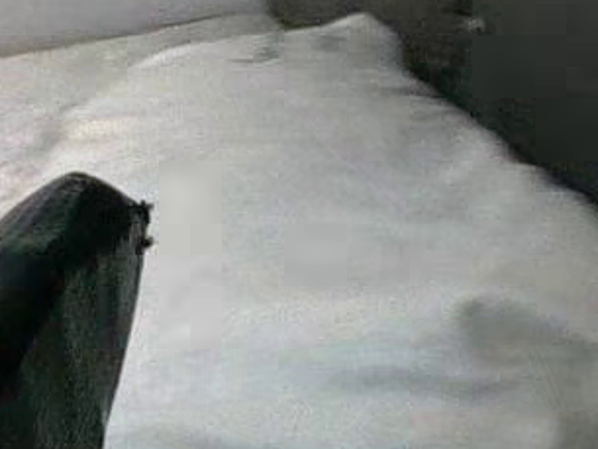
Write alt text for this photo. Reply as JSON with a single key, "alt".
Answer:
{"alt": "A blurry view of a wrinkled white cloth surface, with a dark gripper finger at the left and a dark area at the upper right."}
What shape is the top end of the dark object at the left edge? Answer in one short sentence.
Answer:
Its top end is rounded.
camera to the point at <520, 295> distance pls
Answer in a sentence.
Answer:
The distance from the camera to the point at <520, 295> comes out to 0.265 m.
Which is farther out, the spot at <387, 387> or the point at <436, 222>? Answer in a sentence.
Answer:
Between the spot at <387, 387> and the point at <436, 222>, the object deeper in the scene is the point at <436, 222>.
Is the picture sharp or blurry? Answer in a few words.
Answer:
Blurry and low quality.
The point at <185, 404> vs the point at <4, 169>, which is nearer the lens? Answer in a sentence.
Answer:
Of the point at <185, 404> and the point at <4, 169>, the camera is closer to the point at <185, 404>.
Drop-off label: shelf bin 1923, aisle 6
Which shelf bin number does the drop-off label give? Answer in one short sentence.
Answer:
The label gives shelf bin 1923.
